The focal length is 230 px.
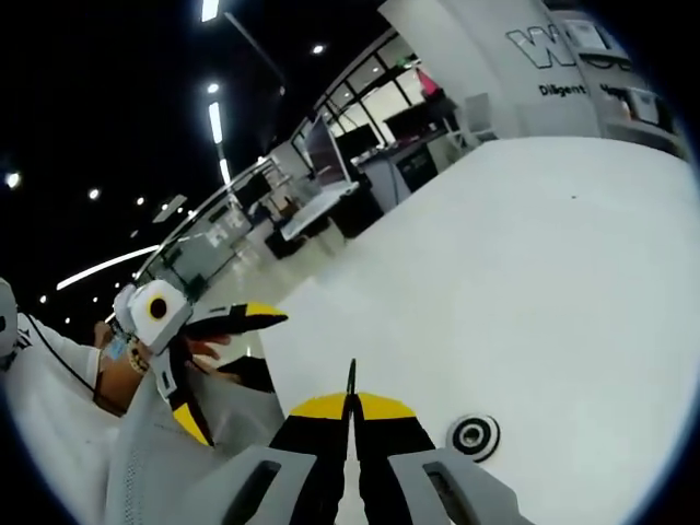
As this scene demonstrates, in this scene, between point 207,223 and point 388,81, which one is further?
point 207,223

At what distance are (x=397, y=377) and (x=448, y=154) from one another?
7.956 ft

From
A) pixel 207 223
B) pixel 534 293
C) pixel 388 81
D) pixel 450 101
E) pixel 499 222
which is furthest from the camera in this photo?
pixel 207 223

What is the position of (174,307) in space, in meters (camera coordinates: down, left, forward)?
(0.032, 0.194, 0.196)

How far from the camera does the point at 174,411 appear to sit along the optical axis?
0.138 metres

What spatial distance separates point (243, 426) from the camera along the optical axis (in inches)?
9.33

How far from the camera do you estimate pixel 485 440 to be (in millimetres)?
120

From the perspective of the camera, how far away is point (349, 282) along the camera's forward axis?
0.450 meters

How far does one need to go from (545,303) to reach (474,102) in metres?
2.242

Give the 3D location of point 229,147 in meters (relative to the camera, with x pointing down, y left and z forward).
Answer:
(-2.575, 2.423, 3.522)

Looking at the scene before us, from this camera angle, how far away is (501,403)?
149 millimetres

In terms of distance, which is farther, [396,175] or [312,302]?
[396,175]

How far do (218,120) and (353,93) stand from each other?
236.5 centimetres

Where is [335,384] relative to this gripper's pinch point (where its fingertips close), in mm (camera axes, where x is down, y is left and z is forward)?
(71, 26, 144)

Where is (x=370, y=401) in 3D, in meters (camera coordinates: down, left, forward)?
(0.051, -0.007, 0.087)

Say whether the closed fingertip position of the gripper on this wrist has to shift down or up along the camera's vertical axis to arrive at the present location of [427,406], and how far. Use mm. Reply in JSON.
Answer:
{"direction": "down", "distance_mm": 60}

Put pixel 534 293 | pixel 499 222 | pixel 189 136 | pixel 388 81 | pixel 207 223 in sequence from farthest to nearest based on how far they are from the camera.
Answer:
pixel 207 223
pixel 388 81
pixel 189 136
pixel 499 222
pixel 534 293

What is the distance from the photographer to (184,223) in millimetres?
4204

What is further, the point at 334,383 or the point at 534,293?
the point at 334,383

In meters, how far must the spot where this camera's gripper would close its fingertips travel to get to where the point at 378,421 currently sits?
0.053

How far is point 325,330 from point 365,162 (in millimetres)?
2191

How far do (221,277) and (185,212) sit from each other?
5.945 feet

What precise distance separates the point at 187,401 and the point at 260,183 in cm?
374.3

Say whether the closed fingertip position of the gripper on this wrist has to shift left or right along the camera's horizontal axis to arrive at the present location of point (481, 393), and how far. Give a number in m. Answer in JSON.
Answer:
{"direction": "right", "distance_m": 0.113}

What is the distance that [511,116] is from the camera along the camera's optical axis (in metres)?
1.197

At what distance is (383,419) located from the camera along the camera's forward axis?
0.074 m

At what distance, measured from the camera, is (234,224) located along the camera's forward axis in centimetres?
485.4
